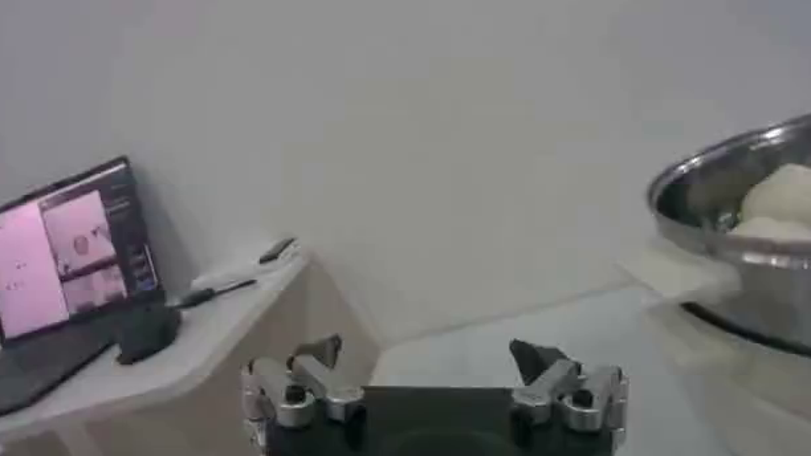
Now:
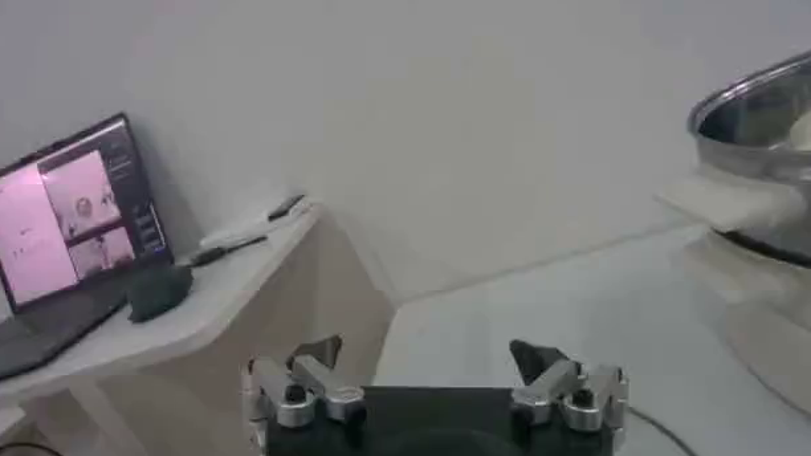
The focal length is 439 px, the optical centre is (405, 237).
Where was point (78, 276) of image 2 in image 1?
[69, 312]
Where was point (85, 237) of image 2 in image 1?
[79, 274]
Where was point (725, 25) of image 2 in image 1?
[691, 96]
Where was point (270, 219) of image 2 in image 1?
[261, 262]
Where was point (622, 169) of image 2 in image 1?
[599, 223]
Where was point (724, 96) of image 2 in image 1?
[680, 169]
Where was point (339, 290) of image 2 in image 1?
[327, 332]
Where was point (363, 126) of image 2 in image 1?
[354, 176]
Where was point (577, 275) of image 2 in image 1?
[556, 324]
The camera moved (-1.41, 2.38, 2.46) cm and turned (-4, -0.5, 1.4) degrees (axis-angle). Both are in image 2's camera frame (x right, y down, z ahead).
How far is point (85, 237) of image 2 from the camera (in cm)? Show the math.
In image 1: (79, 274)
Lens distortion: small
Corrected for the turn = (79, 274) rotated by (4, 0.5, -1.4) degrees = (87, 251)
Disparity in y = 251 - 237 = 14 px
Pixels from centre = 251 - 237 = 14 px
Depth = (focal length × move down - pixels from centre × move ahead) / disparity = (439 × 2.38 - 14 × 2.46) / 14 = (1044.82 - 34.44) / 14 = 1010.38 / 14 = 72.2 cm
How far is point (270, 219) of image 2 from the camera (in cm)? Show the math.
In image 1: (261, 262)
Lens distortion: small
Corrected for the turn = (261, 262) rotated by (4, 0.5, -1.4) degrees = (266, 235)
Disparity in y = 235 - 219 = 16 px
Pixels from centre = 235 - 237 = -2 px
Depth = (focal length × move down - pixels from centre × move ahead) / disparity = (439 × 2.38 - (-2) × 2.46) / 16 = (1044.82 - (-4.92)) / 16 = 1049.74 / 16 = 65.6 cm
